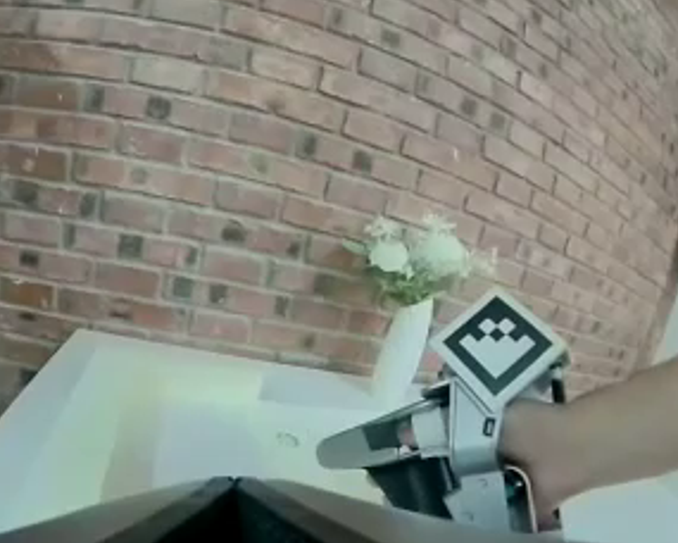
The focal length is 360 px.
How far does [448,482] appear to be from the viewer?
23.7 centimetres

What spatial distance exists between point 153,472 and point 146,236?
39.3 centimetres

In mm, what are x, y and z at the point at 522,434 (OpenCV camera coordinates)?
(117, 96, 207)

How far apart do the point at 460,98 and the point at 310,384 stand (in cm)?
63.1

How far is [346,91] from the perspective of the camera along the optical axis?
2.045 ft

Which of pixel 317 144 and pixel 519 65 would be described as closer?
pixel 317 144

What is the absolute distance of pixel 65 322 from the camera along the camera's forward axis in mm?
512

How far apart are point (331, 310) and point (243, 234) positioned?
227 mm

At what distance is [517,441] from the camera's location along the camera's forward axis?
0.206 m

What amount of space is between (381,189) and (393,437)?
523 mm

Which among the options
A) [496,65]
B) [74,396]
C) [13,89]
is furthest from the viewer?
[496,65]

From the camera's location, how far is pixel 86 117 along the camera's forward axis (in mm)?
468

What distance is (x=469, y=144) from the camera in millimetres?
740

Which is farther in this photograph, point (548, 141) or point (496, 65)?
point (548, 141)

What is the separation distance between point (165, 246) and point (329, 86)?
0.399 m

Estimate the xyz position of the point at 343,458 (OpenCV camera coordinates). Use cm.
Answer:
(0.9, 14.1, 25.5)

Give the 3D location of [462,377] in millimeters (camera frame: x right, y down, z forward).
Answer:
(80, 65, 224)

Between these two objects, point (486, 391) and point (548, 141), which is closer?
point (486, 391)

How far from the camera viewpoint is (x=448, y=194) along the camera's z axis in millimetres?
745

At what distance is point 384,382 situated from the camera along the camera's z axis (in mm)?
655

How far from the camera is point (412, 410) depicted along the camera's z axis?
9.50 inches

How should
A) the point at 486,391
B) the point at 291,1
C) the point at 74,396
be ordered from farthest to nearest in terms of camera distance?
the point at 291,1, the point at 74,396, the point at 486,391

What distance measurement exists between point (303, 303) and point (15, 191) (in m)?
0.557
